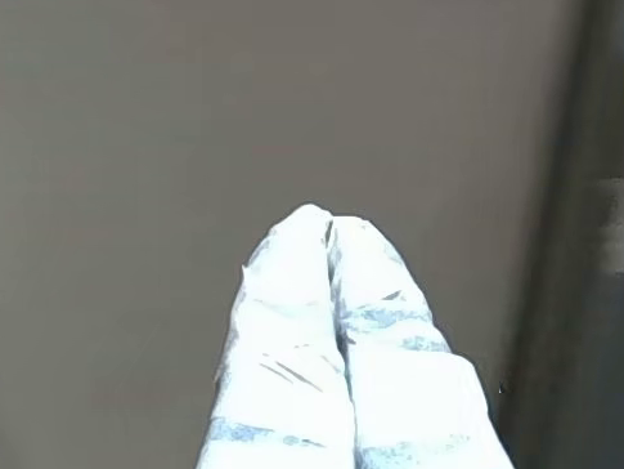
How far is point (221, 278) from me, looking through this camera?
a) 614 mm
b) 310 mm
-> a)
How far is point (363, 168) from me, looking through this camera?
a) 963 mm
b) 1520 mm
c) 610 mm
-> c)
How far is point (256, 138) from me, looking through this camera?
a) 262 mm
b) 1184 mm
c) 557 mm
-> c)
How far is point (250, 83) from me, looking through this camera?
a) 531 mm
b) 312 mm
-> a)
